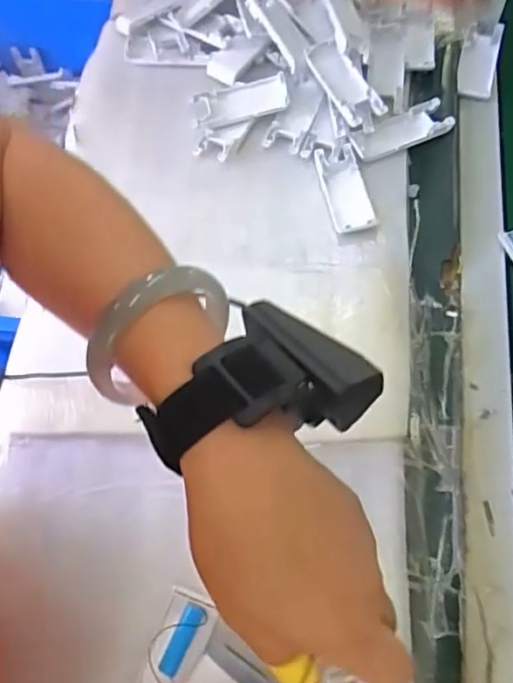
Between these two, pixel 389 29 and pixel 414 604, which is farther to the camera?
pixel 389 29

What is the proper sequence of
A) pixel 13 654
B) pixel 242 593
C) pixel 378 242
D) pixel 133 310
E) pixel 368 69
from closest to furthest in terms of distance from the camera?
pixel 242 593 → pixel 133 310 → pixel 13 654 → pixel 378 242 → pixel 368 69

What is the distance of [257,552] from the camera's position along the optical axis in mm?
227

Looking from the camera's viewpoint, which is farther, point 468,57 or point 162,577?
point 468,57

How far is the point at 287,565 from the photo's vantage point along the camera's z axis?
228 mm

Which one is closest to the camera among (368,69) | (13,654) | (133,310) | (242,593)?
(242,593)

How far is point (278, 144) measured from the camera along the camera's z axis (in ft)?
2.086

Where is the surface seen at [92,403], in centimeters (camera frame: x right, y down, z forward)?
(-14.1, 5.4, 51.0)

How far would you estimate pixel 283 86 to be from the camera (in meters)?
0.648

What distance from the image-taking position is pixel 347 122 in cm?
62.8

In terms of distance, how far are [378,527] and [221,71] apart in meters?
0.517

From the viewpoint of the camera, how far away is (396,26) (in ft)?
2.254

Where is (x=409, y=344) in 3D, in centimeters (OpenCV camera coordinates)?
(14.0, 0.3, 54.7)

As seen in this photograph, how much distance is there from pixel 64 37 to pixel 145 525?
780mm

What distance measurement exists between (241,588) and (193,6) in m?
0.686

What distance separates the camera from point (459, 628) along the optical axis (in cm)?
43.2

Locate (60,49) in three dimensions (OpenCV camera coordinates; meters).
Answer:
(-0.302, -0.450, 0.938)

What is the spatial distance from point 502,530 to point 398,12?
0.571 metres

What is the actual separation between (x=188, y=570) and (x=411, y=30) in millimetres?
611

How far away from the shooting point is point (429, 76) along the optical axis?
69.1cm

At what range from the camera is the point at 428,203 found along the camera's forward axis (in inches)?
23.59

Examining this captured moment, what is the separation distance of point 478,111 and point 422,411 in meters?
0.360

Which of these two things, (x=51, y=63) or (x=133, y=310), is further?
(x=51, y=63)
